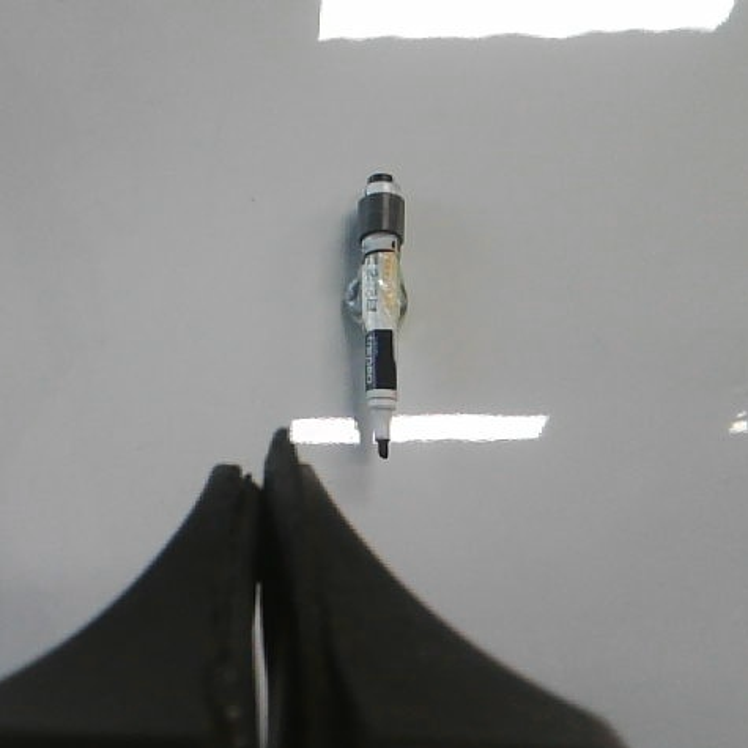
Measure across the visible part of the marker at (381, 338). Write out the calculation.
True span: about 13.7 cm
Endpoints: (381, 174), (381, 457)
Span in the image = 457 - 174 = 283 px
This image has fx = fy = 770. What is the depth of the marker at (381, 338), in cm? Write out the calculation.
Distance = focal length * true span / span in the image = 770 * 13.7 / 283 = 37.3 cm
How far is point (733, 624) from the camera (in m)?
0.362
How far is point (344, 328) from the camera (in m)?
0.385
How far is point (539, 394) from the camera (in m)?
0.382
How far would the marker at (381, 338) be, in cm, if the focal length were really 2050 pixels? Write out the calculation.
Distance = focal length * true span / span in the image = 2050 * 13.7 / 283 = 99.2 cm
